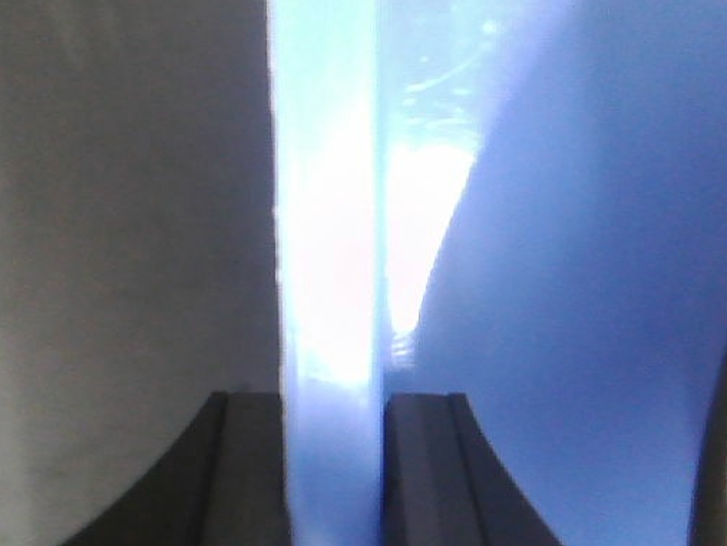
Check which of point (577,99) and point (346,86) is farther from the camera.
point (577,99)
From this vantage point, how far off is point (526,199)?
0.144m
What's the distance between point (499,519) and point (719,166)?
0.097m
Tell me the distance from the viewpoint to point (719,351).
0.148m
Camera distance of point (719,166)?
0.143m
